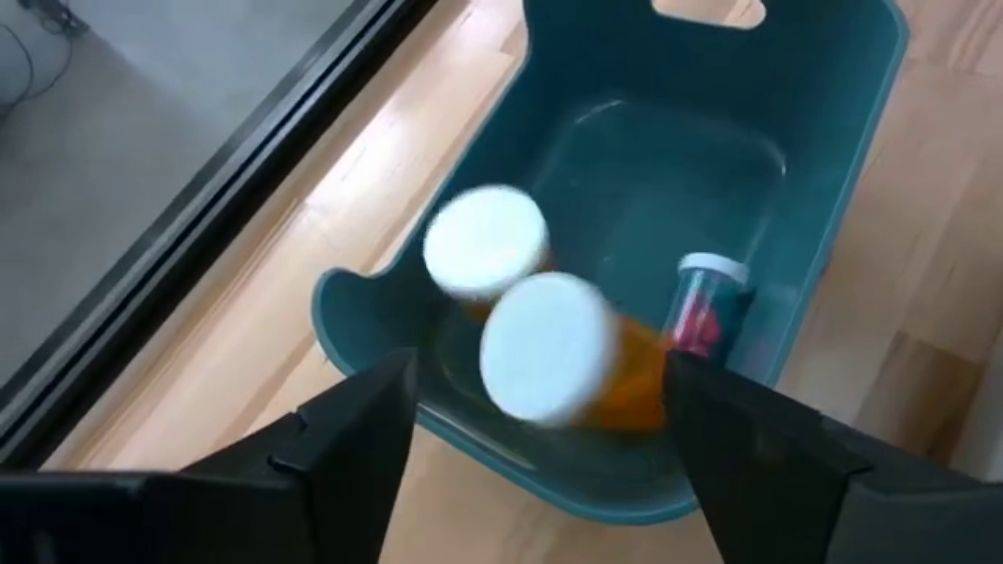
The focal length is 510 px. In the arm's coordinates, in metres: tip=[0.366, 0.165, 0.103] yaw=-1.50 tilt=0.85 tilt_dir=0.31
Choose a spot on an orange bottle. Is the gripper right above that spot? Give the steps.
Orange bottle: pixel (571, 353)
Where the gripper would land: (571, 406)
Offset right in the image ≈ 0.001 m
Offset up in the image ≈ 0.014 m
Image right, in the arm's axes = (cos(yaw), sin(yaw)) = (cos(-1.50), sin(-1.50)) = (0.071, -0.997)
Image up, in the arm's axes = (-sin(yaw), cos(yaw)) = (0.997, 0.071)
Move = offset right · image right + offset up · image up = 0.001 · (0.071, -0.997) + 0.014 · (0.997, 0.071) = (0.014, 0.000) m
Target = tip + move = (0.366, 0.165) + (0.014, 0.000) = (0.380, 0.165) m
Distance to move = √(0.014² + 0.000²) = 0.014 m
Lined up (within 0.02 m)? 0.014 < 0.02, so yes
